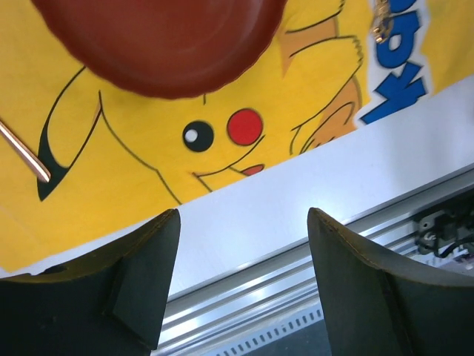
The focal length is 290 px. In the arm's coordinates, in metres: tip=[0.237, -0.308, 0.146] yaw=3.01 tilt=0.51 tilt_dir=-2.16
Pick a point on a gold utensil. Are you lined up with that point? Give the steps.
Gold utensil: pixel (381, 18)
Where the gripper would land: (210, 142)
Error right in the image ≈ 0.156 m
Error up in the image ≈ 0.101 m
Image right, in the arm's axes = (cos(yaw), sin(yaw)) = (cos(3.01), sin(3.01)) = (-0.991, 0.131)
Image up, in the arm's axes = (-sin(yaw), cos(yaw)) = (-0.131, -0.991)
Move = error right · image right + error up · image up = 0.156 · (-0.991, 0.131) + 0.101 · (-0.131, -0.991) = (-0.168, -0.080) m
Target = tip + move = (0.237, -0.308) + (-0.168, -0.080) = (0.069, -0.388) m
Length of the move = √((-0.168)² + (-0.080)²) = 0.186 m
Lined up (within 0.02 m)? 0.186 ≥ 0.02, so no
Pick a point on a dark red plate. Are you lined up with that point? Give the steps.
Dark red plate: pixel (159, 44)
Where the gripper would land: (210, 142)
Error right in the image ≈ -0.035 m
Error up in the image ≈ 0.082 m
Image right, in the arm's axes = (cos(yaw), sin(yaw)) = (cos(3.01), sin(3.01)) = (-0.991, 0.131)
Image up, in the arm's axes = (-sin(yaw), cos(yaw)) = (-0.131, -0.991)
Move = error right · image right + error up · image up = -0.035 · (-0.991, 0.131) + 0.082 · (-0.131, -0.991) = (0.024, -0.086) m
Target = tip + move = (0.237, -0.308) + (0.024, -0.086) = (0.261, -0.394) m
Length of the move = √(0.024² + (-0.086)²) = 0.089 m
Lined up (within 0.02 m)? 0.089 ≥ 0.02, so no
